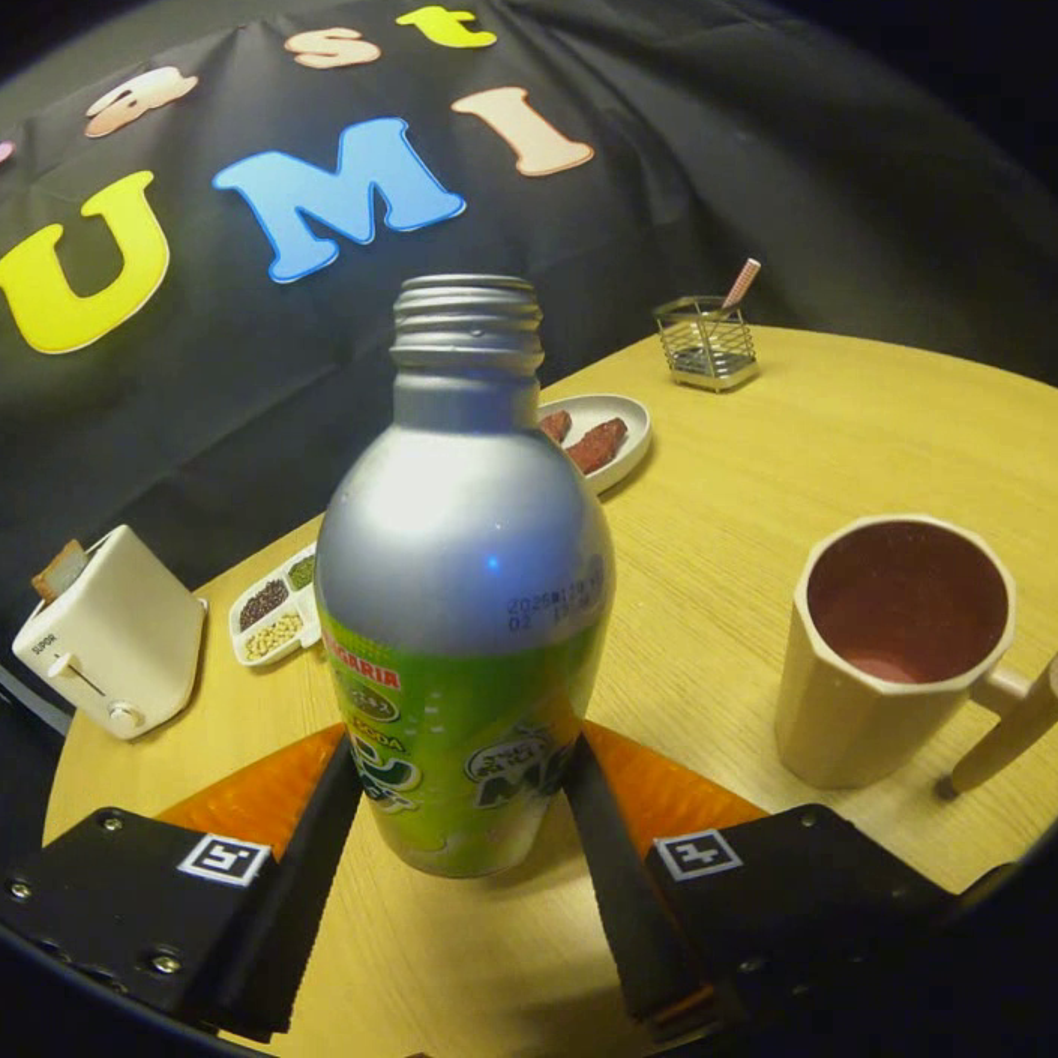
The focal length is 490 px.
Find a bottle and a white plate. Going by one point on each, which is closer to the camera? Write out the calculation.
Bottle: at (465, 575), depth ≈ 7.8 cm
White plate: at (592, 407), depth ≈ 51.7 cm
Depths: 7.8 < 51.7
Closer to the camera: bottle
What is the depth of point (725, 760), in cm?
17.5
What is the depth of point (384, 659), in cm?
8.4
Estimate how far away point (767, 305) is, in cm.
68.8
